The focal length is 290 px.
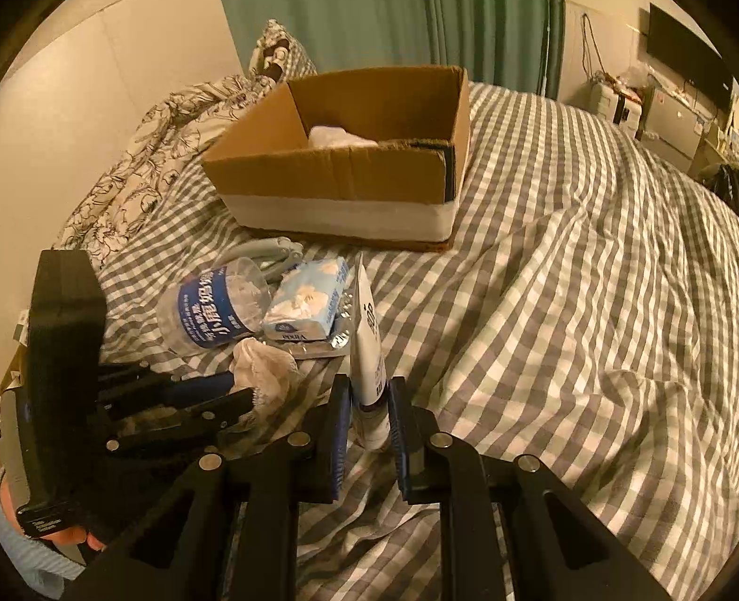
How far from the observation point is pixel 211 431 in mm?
131

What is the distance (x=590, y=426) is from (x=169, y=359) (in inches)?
11.89

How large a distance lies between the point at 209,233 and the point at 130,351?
0.178 meters

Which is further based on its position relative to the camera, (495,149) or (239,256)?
(495,149)

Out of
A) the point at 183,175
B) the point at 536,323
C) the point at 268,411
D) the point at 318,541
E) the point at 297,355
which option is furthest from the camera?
the point at 183,175

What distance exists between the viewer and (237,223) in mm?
302

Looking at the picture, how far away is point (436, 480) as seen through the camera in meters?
0.062

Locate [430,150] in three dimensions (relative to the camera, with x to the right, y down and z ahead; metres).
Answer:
(0.036, -0.090, 0.155)

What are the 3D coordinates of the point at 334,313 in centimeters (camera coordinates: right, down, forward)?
(-2.6, 0.9, 21.0)

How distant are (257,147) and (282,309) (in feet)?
0.658

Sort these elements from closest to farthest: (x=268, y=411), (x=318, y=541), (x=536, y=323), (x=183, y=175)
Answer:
(x=318, y=541), (x=536, y=323), (x=268, y=411), (x=183, y=175)

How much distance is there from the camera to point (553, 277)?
176mm

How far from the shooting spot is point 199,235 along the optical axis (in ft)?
1.011

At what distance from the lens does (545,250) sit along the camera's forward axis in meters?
0.173

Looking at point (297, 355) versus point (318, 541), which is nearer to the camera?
point (318, 541)

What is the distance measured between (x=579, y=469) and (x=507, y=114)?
45.0 cm

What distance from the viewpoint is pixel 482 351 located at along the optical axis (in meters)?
0.142

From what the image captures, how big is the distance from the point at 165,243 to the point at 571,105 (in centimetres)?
227.0

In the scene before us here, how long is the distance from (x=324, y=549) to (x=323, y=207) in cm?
23.8

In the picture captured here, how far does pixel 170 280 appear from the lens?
10.79 inches

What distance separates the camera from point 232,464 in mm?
65

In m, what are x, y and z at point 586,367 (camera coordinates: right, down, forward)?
(0.133, 0.039, 0.138)

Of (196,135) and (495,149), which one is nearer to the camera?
(495,149)
